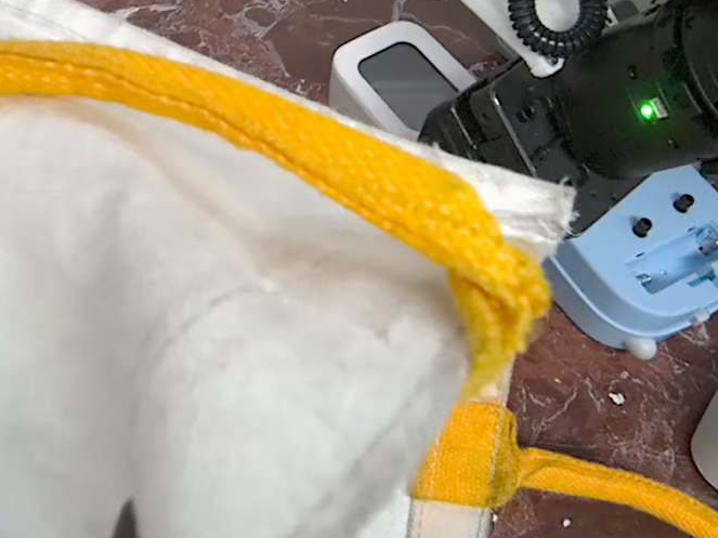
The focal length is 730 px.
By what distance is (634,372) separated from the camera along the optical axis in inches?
16.20

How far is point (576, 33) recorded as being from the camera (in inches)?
11.85

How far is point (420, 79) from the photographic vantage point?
1.370 ft

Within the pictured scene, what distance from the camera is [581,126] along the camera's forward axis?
31.2 cm

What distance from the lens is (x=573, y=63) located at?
310mm

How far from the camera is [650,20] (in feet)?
0.940
